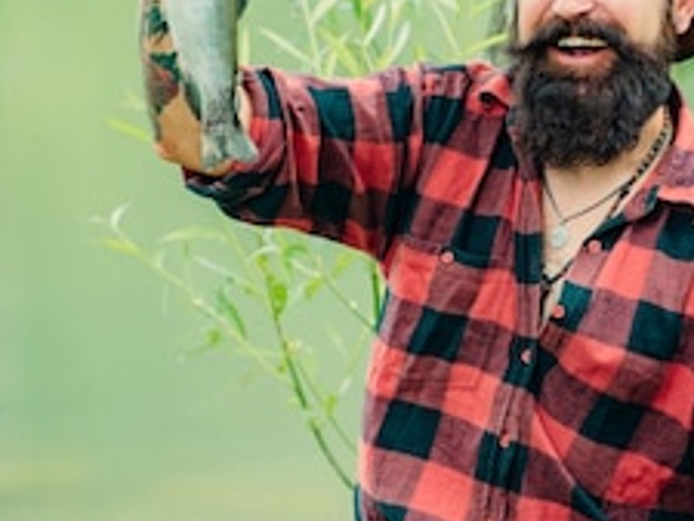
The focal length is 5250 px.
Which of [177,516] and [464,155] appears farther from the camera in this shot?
[177,516]

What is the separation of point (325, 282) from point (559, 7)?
58.5 inches

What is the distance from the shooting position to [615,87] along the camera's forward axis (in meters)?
5.80

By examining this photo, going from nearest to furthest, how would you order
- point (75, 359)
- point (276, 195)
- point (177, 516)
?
point (276, 195)
point (177, 516)
point (75, 359)

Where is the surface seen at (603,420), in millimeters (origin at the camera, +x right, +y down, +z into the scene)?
(281, 176, 5748)

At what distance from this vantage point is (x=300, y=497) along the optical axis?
15860 mm

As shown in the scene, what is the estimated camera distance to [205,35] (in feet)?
17.4

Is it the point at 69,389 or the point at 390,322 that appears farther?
the point at 69,389

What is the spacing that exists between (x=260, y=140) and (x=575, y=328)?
41 centimetres

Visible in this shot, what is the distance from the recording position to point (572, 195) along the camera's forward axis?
5.97 metres

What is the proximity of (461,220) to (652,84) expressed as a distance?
267 millimetres

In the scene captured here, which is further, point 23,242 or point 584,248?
point 23,242

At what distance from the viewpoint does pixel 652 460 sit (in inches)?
227

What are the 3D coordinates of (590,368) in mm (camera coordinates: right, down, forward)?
(266, 118, 5733)

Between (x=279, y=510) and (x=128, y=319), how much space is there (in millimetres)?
4345

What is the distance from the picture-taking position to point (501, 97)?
5969 millimetres

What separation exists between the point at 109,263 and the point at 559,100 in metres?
15.4

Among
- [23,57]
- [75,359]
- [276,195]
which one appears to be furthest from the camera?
[23,57]

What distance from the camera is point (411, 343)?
5913 millimetres

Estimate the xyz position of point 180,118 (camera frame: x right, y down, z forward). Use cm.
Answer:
(-17, -15, 546)

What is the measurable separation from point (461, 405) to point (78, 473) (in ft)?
35.8

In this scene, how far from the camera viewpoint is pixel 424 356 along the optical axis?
5.90 meters

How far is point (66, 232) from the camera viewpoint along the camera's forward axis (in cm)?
2161
